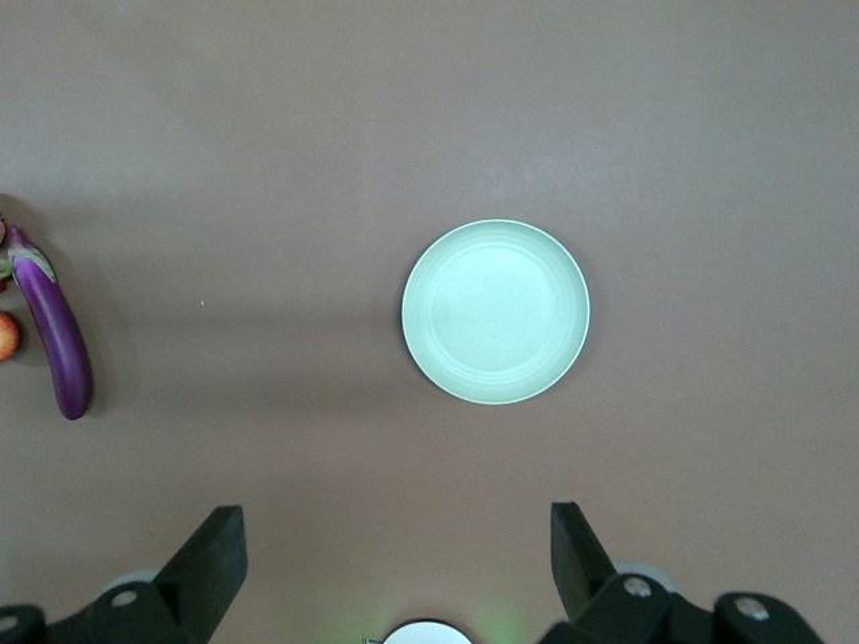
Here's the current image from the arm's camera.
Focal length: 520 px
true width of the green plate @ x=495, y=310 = 9 inches
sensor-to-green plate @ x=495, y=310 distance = 25 inches
